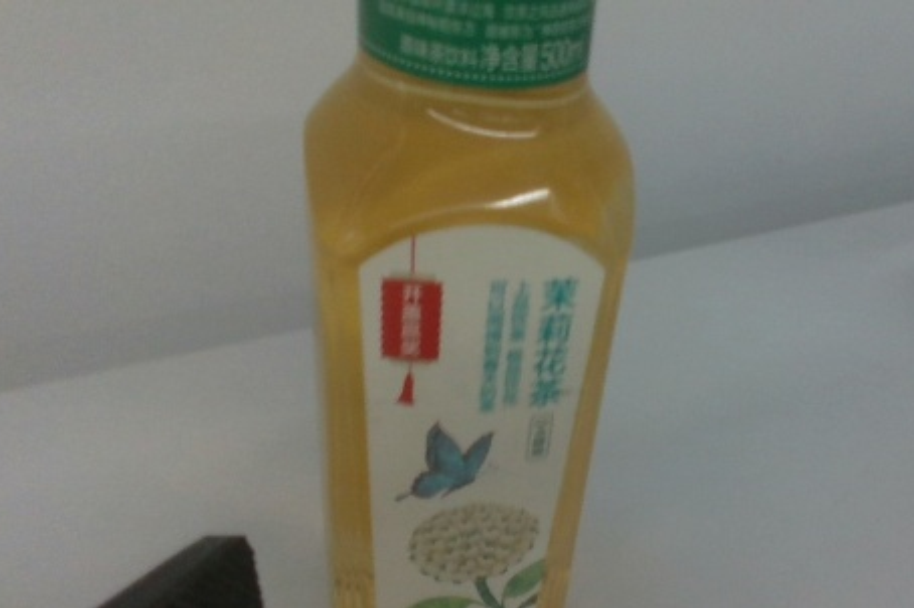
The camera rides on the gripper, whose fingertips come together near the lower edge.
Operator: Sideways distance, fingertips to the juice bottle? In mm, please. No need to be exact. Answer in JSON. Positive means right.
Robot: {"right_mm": -25}
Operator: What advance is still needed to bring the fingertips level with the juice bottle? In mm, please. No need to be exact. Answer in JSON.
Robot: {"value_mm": 61}
